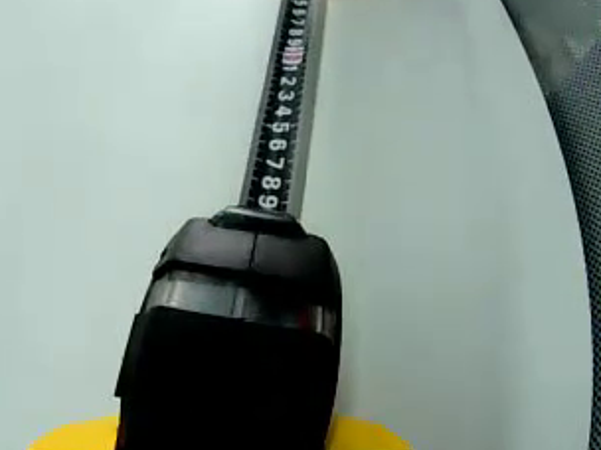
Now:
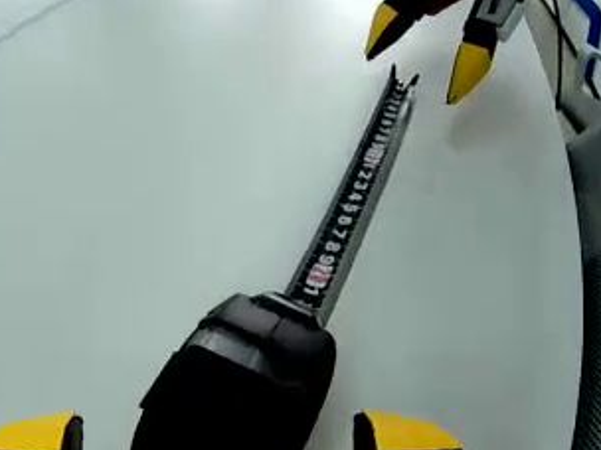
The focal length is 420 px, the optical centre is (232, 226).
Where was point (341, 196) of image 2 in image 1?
[269, 88]
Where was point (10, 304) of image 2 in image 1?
out of view
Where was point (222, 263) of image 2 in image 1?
[159, 192]
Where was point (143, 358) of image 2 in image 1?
[105, 323]
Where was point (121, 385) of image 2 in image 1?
[92, 361]
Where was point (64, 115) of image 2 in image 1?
out of view
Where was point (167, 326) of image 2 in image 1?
[119, 280]
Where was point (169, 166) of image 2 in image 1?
[73, 105]
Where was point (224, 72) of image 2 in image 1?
out of view
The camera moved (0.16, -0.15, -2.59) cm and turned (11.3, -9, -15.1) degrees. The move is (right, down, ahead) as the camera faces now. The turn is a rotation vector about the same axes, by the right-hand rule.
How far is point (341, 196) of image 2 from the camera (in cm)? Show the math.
Same point in image 1: (269, 88)
Lens distortion: too large to triangulate
Depth by eye ≈ 24.6 cm
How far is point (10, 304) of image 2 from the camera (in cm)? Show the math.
Same point in image 1: out of view, so can't triangulate
Depth by eye ≈ 20.6 cm
